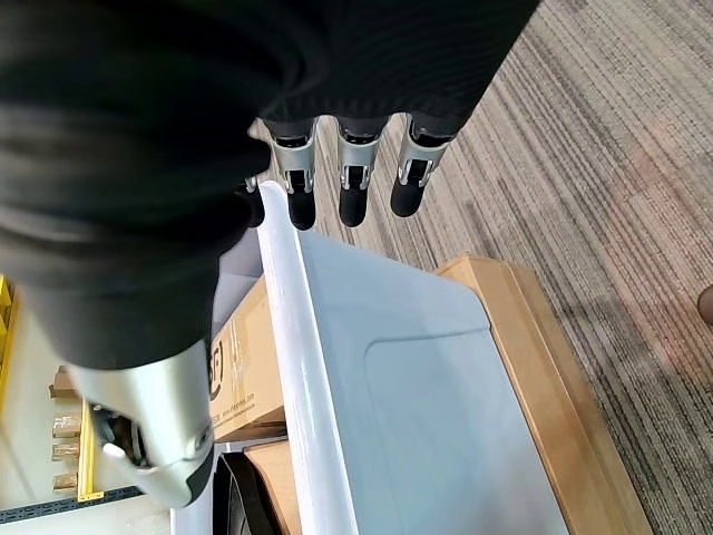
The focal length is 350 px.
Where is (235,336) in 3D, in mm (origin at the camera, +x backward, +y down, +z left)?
(-393, 58, 117)

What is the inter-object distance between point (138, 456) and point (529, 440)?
39.6 centimetres

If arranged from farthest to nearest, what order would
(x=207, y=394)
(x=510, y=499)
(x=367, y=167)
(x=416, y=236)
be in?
(x=416, y=236), (x=510, y=499), (x=367, y=167), (x=207, y=394)

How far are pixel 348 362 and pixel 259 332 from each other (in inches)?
5.52

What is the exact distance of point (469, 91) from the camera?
3.00 inches

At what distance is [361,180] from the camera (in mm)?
152

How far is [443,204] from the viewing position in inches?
26.74

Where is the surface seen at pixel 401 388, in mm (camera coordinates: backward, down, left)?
(-271, 81, -48)

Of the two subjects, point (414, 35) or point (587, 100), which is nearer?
point (414, 35)

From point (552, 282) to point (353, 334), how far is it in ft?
1.361

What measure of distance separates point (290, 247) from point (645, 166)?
1.703 feet

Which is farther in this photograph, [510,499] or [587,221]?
[587,221]

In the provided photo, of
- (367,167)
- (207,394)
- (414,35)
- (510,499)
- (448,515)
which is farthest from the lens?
(510,499)

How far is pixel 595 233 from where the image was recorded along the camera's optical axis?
49.6 cm

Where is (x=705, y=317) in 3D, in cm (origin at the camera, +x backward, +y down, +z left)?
(-41.0, 3.9, -43.4)

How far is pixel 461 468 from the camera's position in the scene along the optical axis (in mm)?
284

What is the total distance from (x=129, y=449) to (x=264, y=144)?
7.5cm

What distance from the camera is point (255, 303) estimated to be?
34.9cm

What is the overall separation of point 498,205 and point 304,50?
2.010ft

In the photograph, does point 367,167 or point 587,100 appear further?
point 587,100

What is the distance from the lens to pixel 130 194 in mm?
51

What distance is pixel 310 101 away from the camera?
7.2 cm

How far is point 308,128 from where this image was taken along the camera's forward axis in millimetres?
119
